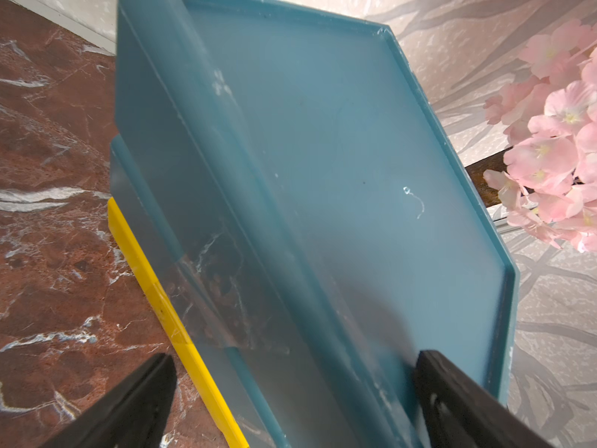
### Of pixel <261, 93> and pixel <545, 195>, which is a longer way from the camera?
pixel <545, 195>

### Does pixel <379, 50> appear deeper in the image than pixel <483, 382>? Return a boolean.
true

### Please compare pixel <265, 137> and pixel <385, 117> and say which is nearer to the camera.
pixel <265, 137>

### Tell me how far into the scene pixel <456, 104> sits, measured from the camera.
around 40.3 cm

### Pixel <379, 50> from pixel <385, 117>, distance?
around 5.7 cm

